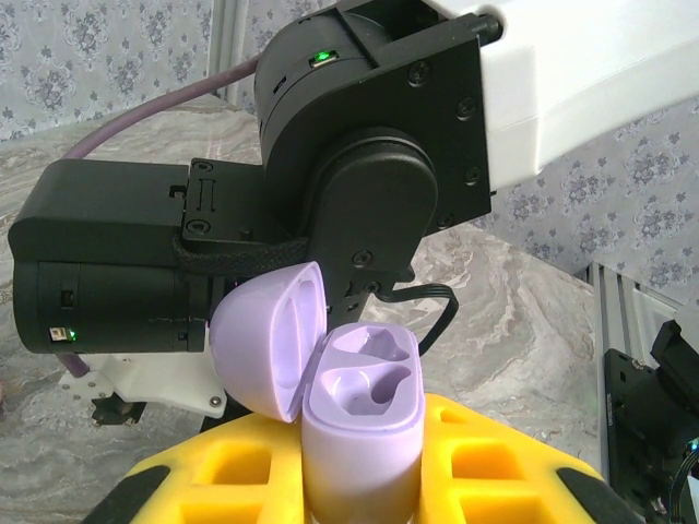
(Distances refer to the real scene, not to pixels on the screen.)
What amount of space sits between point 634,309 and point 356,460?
0.686 m

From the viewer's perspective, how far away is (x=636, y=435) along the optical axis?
0.402 m

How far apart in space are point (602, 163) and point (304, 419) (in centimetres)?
67.5

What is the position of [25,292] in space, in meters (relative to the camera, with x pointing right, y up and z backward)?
(-0.099, -0.009, -0.130)

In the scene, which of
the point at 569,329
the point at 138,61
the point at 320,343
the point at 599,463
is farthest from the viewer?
the point at 138,61

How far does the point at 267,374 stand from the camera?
64 mm

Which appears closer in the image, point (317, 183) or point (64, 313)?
point (317, 183)

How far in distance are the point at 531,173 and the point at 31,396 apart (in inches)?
13.30

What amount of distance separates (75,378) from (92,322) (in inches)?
3.75

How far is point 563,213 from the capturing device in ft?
2.174

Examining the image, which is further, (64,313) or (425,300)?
(425,300)

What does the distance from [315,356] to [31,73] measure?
2.021ft

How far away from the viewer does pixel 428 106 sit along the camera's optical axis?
0.108 metres

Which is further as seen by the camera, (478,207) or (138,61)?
(138,61)

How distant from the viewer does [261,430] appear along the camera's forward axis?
71mm

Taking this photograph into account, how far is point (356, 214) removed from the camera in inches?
4.56

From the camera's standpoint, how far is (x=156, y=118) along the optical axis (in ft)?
2.060

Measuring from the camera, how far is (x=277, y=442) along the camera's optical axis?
0.067 metres

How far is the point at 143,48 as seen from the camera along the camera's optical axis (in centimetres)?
63.5

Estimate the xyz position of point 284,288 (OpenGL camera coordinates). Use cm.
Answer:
(-1.0, -0.4, -7.1)

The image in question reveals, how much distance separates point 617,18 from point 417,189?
0.068 m

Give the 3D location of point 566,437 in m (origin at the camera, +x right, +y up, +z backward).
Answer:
(0.206, -0.164, -0.398)

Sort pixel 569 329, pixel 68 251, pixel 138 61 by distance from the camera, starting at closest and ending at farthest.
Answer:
pixel 68 251, pixel 569 329, pixel 138 61
